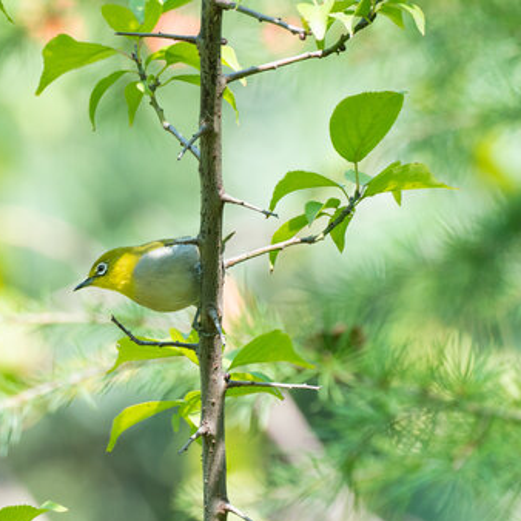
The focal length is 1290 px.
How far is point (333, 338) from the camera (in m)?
1.12
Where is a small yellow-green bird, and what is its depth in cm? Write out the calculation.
Position in the image: (151, 273)
Opposite edges: (88, 273), (199, 273)
Span in pixels = 199 - 88 = 111 px
Real span ≈ 7.7 cm
Depth = focal length · real span / span in pixels = 1290 · 7.7 / 111 = 89.5 cm
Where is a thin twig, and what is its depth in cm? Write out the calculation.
Position in the image: (302, 56)
Opposite edges: (227, 82), (375, 17)
Span in pixels = √((375 - 227)² + (82 - 17)²) = 162 px
Real span ≈ 8.1 cm
Depth = focal length · real span / span in pixels = 1290 · 8.1 / 162 = 64.5 cm
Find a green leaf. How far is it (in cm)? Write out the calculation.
Position in the image: (268, 350)
Opposite edges: (235, 355), (312, 364)
Span in pixels = √((312 - 235)² + (364 - 355)²) = 78 px
Real span ≈ 3.9 cm
Depth = focal length · real span / span in pixels = 1290 · 3.9 / 78 = 64.5 cm
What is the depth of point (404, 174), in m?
0.65
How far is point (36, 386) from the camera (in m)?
1.24
